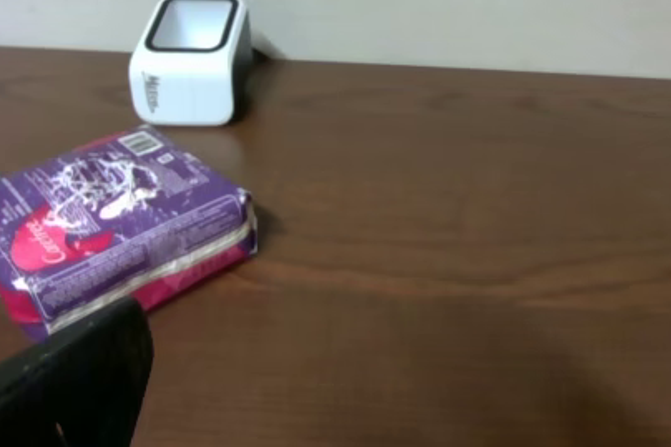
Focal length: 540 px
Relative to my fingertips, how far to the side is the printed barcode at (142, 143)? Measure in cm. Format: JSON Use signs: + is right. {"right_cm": -17.8}
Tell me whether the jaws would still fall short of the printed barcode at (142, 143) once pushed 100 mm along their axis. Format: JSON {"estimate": true}
